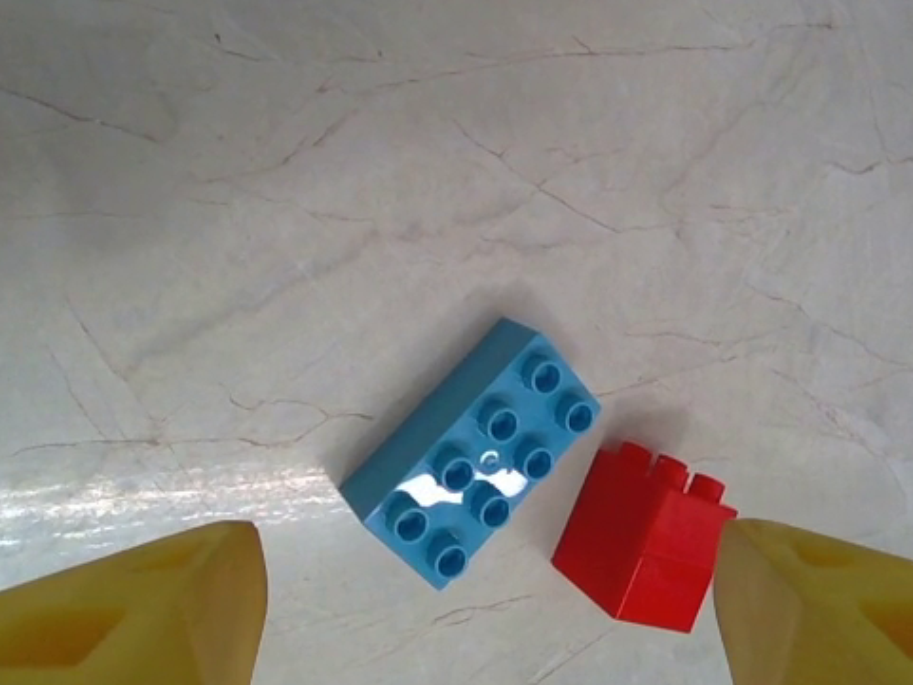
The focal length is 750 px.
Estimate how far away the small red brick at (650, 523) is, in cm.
20.4
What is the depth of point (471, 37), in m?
0.188
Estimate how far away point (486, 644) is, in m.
0.220
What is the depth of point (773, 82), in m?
0.238
